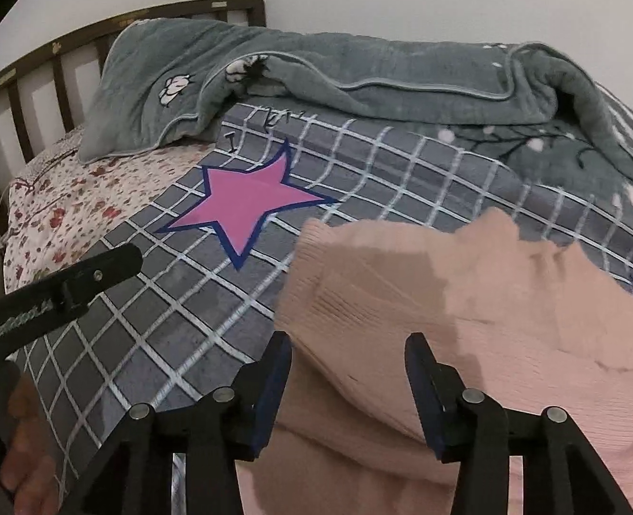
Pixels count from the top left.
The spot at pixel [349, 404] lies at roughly 5.1 inches from the camera.
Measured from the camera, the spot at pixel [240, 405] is 3.0 inches away.
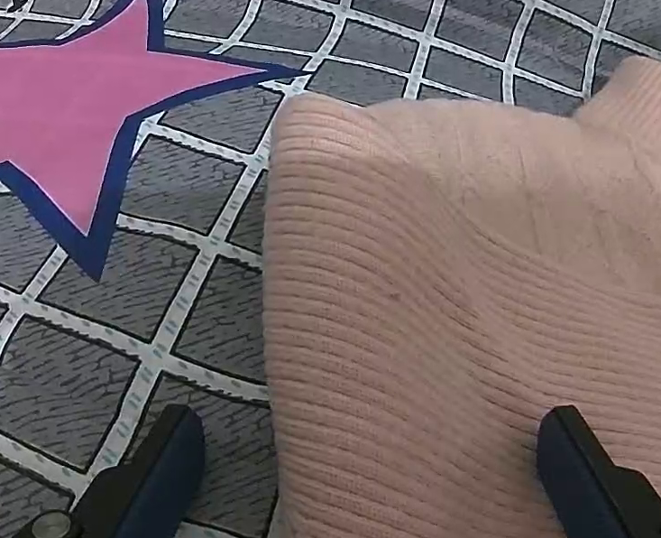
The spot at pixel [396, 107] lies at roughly 7.3 inches from the camera.
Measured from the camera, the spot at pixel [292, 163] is 4.9 inches away.
